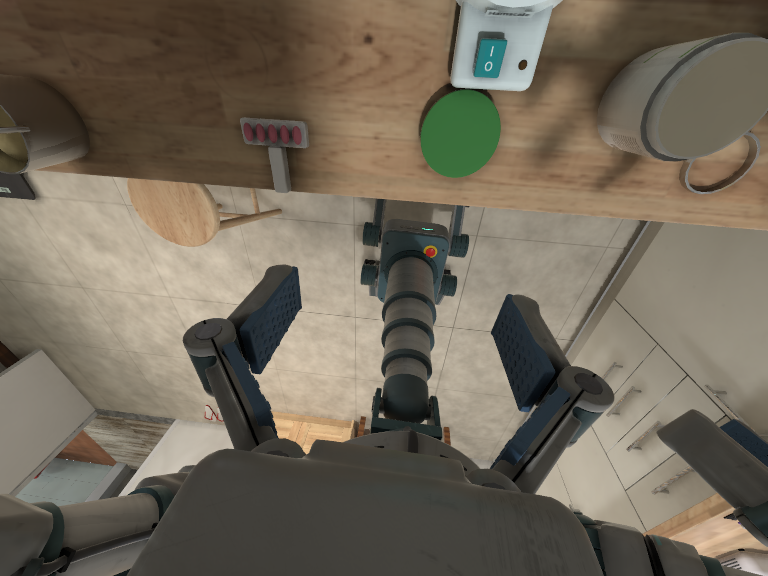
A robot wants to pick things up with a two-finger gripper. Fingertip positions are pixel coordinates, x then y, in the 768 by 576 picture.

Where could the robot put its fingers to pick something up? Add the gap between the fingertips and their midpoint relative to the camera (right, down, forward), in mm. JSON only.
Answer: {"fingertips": [[244, 146], [314, 153]], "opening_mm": 90, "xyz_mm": [-132, -175, 352]}

